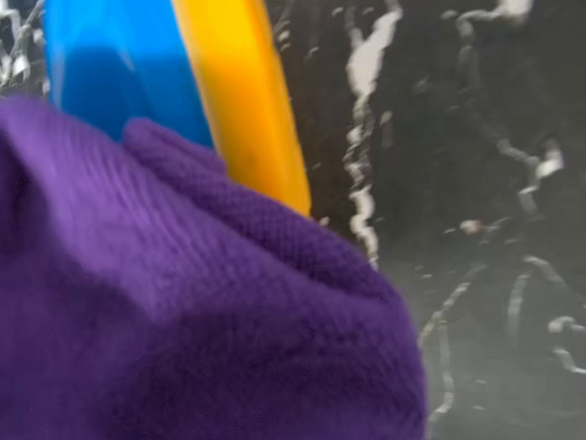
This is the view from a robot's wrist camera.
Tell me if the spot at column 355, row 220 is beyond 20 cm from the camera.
No.
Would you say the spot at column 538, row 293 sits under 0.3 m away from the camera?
Yes.
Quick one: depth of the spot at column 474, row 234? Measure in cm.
14.6 cm.
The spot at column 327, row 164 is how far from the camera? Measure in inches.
5.8 in.
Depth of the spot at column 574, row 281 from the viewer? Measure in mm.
146 mm.
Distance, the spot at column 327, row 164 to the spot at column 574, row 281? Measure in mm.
99 mm.
